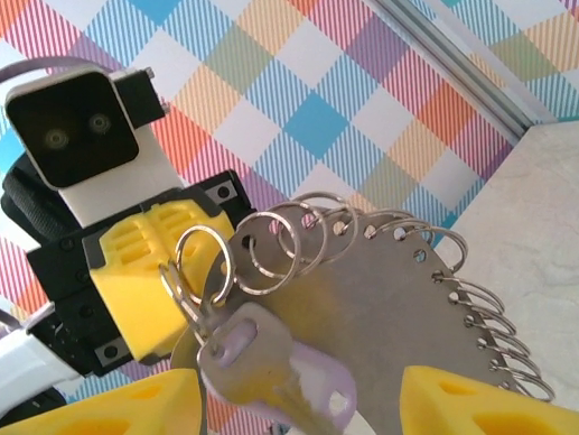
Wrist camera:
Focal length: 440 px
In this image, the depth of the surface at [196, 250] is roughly 0.140 m.
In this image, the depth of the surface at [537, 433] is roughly 0.067 m.
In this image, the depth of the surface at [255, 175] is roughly 0.783 m.
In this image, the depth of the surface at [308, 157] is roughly 0.792 m.
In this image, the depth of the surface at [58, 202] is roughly 0.253 m.
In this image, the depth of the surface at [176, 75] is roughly 0.746 m.
